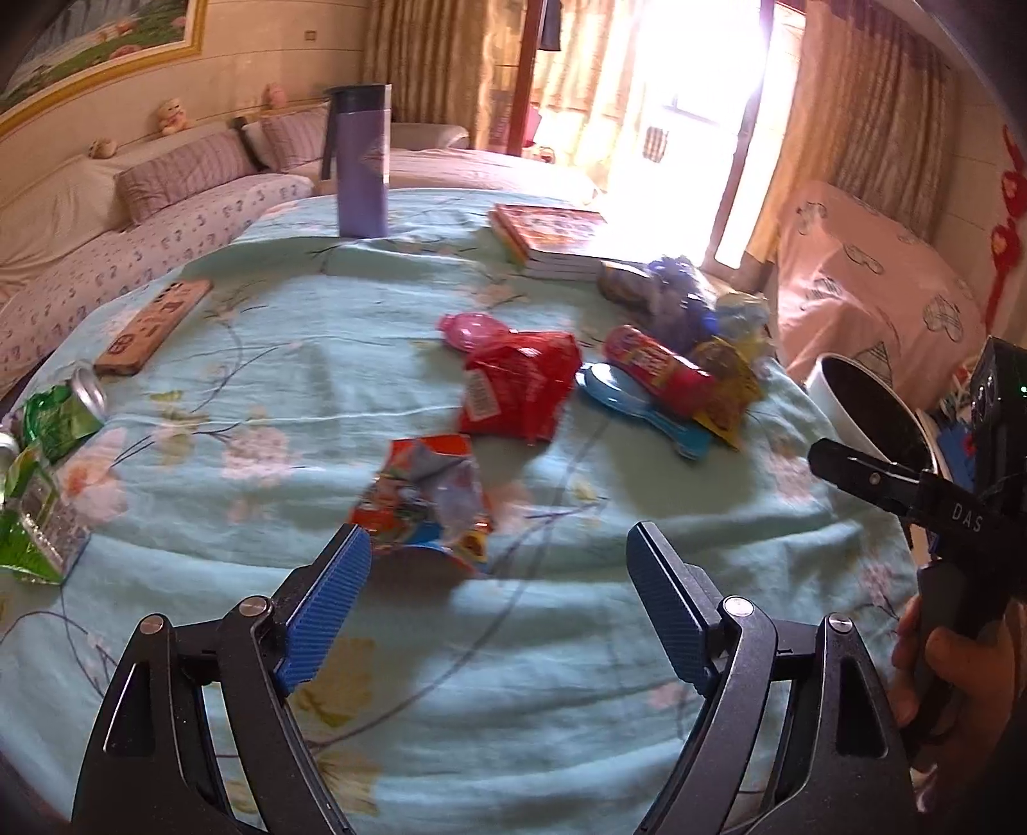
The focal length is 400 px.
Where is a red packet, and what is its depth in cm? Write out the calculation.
Position in the image: (520, 385)
Edges: (513, 438), (527, 332)
Span in pixels = sqrt((527 - 513)**2 + (438 - 332)**2) = 107 px
True span ~ 6.1 cm
Distance = focal length * true span / span in pixels = 400 * 6.1 / 107 = 22.8 cm
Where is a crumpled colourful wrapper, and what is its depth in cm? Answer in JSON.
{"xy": [423, 501], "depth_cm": 15.6}
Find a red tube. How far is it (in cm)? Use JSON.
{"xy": [654, 366], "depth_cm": 24.5}
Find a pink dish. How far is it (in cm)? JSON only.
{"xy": [475, 327], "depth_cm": 28.1}
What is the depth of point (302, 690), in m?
0.117
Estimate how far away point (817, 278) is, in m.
1.029
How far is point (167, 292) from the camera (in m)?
0.315
